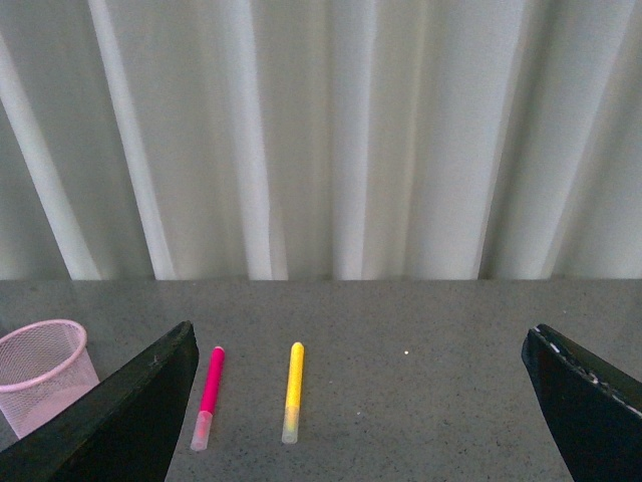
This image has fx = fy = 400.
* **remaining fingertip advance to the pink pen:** 21 cm
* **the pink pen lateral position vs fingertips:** 13 cm left
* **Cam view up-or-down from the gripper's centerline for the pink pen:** Down
